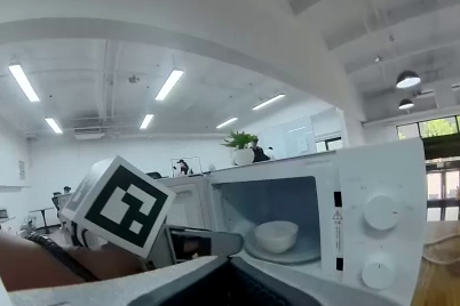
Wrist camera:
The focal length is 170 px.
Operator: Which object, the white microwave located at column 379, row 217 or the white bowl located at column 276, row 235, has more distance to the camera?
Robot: That would be the white bowl.
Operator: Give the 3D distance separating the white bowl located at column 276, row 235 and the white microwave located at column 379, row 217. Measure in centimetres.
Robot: 26 centimetres or so.
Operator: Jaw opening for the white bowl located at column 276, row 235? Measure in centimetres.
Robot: Maybe 9 centimetres.
